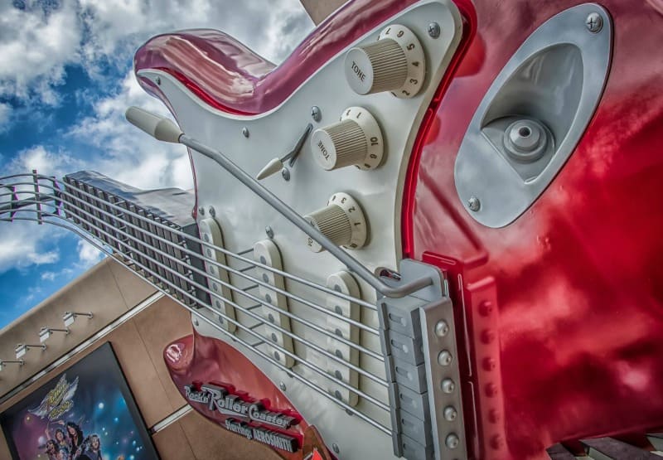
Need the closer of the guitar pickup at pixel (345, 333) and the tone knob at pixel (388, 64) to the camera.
the tone knob
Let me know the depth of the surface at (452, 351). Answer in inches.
141.9 in
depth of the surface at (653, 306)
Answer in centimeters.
303.9 cm
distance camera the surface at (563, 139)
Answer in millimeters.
3168 mm
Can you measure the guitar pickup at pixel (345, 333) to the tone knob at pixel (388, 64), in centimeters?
155.2 cm
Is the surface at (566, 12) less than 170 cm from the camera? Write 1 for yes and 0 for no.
0
